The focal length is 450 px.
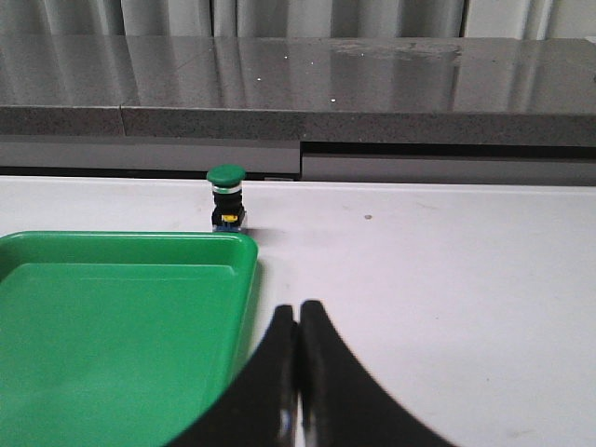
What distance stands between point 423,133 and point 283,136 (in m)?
0.172

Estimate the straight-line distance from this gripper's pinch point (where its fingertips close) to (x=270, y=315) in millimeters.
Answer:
269

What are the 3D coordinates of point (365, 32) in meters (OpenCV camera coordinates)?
(0.152, -0.433, 1.093)

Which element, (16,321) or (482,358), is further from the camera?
(16,321)

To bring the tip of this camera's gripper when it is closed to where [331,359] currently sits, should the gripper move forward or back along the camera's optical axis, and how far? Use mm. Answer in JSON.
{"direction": "back", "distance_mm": 32}

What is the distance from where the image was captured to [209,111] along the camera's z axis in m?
0.568

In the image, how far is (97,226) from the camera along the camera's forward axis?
0.505 meters

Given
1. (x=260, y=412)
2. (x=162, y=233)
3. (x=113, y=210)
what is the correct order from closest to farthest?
(x=260, y=412)
(x=162, y=233)
(x=113, y=210)

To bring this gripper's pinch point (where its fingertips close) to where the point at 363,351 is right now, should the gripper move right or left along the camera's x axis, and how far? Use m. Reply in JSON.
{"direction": "right", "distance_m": 0.046}

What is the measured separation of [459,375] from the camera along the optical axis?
32.4 centimetres

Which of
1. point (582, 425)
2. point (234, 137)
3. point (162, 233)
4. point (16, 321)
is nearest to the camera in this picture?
point (582, 425)

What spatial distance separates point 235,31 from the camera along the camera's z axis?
3.654 feet

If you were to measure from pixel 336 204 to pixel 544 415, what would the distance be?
0.311 m

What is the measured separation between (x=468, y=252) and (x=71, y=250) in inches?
15.32

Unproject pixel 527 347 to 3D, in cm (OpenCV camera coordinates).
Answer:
(17.0, 10.1, 34.7)

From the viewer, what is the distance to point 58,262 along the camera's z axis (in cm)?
44.7

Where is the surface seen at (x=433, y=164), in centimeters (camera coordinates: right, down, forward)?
(17.0, -6.4, 59.0)

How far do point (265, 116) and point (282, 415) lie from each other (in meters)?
0.519

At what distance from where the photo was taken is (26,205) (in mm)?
559

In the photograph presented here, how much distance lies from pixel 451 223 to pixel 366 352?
0.719 ft

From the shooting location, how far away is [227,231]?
0.456 metres

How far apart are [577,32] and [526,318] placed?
88.1cm

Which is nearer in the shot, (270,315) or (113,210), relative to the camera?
(270,315)

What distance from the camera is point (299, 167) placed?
60.0 centimetres

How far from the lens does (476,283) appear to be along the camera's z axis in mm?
413

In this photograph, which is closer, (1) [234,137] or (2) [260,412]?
(2) [260,412]

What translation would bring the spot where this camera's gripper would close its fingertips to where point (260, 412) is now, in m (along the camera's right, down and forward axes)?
(-0.007, -0.002, -0.047)
